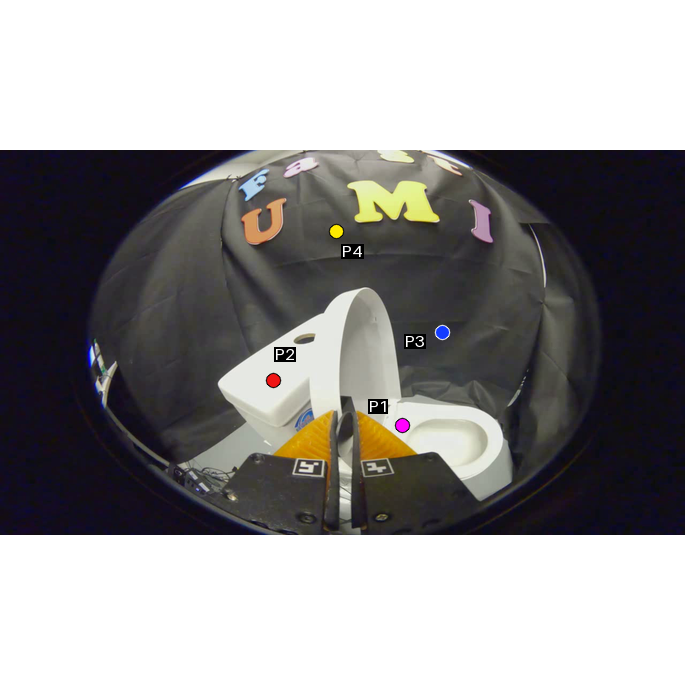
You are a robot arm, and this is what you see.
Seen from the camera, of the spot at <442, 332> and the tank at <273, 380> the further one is the spot at <442, 332>.
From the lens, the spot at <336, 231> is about 27 inches away.
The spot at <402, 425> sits 17 inches from the camera.
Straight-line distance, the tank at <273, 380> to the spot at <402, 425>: 16 inches.
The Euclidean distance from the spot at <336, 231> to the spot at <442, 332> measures 34 inches.
